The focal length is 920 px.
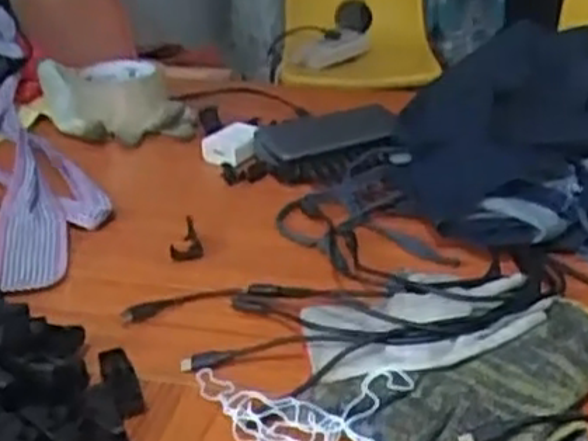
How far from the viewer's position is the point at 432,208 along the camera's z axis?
711 mm

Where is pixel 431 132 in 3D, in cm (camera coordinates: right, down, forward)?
(11.6, -7.4, 76.9)

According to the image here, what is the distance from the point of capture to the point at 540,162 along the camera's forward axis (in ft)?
2.33

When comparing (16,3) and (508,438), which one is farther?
(16,3)

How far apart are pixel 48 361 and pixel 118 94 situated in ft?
1.21

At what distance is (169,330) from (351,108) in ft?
1.25

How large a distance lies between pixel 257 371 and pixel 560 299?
204 millimetres

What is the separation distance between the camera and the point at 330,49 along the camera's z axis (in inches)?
80.16

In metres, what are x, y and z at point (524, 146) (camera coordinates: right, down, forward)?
(0.183, -0.058, 0.721)

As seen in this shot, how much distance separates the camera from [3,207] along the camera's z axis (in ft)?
2.40

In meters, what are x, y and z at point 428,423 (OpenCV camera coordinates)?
(0.073, 0.110, 0.496)

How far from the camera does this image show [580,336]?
559 millimetres

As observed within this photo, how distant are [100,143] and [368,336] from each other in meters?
0.40

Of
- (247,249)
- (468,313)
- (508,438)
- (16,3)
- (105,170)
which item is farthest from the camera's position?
(16,3)

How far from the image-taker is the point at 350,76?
203.5cm

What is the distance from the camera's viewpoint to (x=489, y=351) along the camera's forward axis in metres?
0.54

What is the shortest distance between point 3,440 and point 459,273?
337 mm

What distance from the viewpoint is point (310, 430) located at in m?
0.50

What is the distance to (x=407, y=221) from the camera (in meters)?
0.72

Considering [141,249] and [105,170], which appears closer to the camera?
[141,249]

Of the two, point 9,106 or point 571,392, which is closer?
point 571,392

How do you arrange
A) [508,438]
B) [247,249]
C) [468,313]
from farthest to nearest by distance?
[247,249] → [468,313] → [508,438]

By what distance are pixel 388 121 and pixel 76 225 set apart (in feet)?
0.95
